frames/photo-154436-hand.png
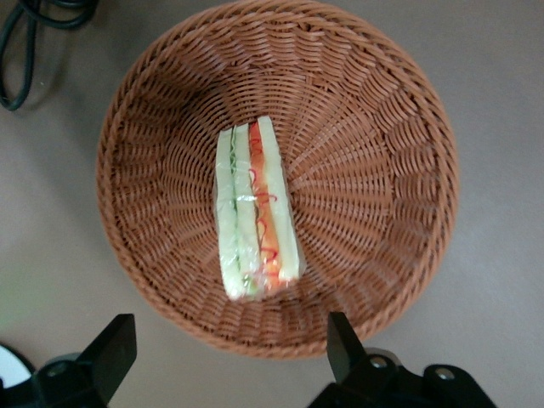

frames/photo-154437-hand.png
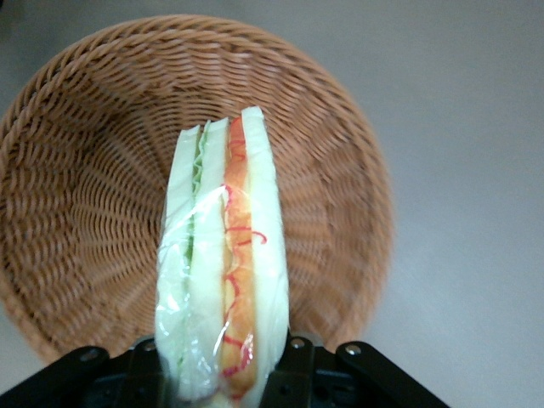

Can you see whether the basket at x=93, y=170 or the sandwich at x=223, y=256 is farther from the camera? The basket.
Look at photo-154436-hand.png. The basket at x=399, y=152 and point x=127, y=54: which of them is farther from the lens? Point x=127, y=54.
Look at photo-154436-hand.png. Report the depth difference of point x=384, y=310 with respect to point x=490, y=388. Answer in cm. Roughly -5.5 cm.
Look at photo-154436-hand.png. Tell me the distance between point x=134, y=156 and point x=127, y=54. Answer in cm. Roughly 10.6 cm.
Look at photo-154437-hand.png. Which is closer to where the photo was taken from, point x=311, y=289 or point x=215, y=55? Point x=215, y=55.
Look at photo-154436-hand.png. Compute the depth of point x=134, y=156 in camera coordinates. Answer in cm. Roughly 29.0 cm.
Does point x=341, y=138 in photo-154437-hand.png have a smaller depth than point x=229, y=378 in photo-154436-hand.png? Yes.
